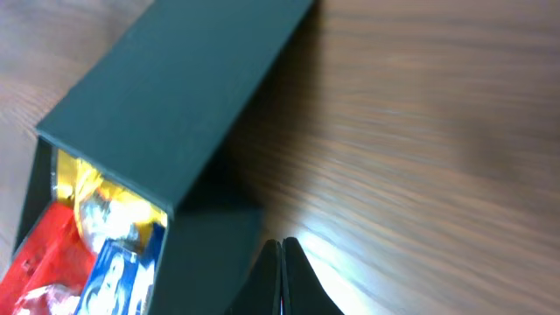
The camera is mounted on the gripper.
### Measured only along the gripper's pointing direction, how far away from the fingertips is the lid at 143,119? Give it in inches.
4.4

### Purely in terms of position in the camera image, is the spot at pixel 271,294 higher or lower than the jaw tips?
lower

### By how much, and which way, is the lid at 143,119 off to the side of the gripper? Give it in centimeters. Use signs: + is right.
-9.1

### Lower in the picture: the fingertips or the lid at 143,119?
the fingertips

